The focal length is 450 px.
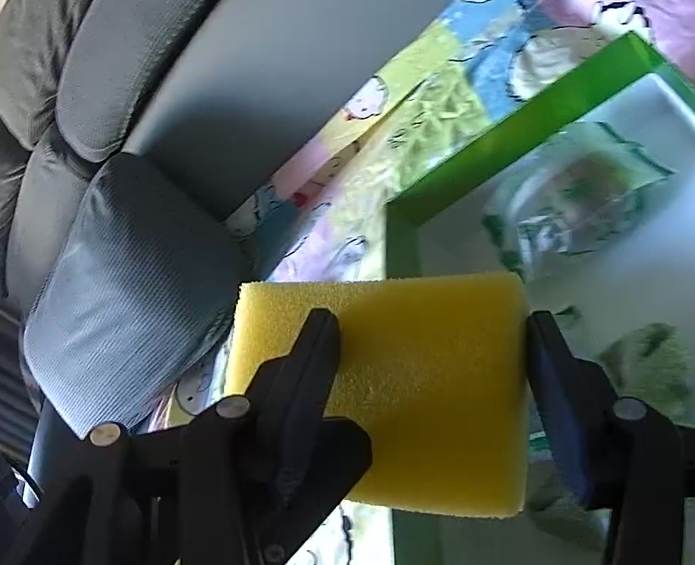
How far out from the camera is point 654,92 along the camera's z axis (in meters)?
0.203

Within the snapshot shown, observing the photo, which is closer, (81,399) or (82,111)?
(82,111)

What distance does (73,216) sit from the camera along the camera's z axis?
2.603ft

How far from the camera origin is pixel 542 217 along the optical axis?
214mm

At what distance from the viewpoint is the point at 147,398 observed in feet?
2.414

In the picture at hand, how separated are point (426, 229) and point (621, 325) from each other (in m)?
0.150

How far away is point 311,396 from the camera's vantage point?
9.2cm

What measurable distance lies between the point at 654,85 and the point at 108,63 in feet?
2.393

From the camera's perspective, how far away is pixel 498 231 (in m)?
0.258

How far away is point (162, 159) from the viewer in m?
0.729

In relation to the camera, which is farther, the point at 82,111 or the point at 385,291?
the point at 82,111

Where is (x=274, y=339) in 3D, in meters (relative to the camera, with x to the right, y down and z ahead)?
(-0.022, 0.018, 0.136)

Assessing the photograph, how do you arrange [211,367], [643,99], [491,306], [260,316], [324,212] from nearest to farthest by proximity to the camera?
[491,306] → [260,316] → [643,99] → [324,212] → [211,367]

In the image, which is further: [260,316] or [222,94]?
[222,94]

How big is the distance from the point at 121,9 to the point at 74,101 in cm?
19.0

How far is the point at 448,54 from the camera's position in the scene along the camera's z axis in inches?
19.86

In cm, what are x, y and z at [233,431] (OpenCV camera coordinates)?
(-2.1, 2.7, 7.6)

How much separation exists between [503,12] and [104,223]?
2.130ft

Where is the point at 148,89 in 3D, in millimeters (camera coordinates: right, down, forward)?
(-344, -297, 652)

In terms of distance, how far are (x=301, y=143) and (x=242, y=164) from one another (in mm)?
114

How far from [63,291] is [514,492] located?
87.1cm

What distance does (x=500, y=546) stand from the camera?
0.192 meters

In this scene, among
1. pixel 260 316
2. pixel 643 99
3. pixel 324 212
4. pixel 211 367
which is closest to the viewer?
pixel 260 316
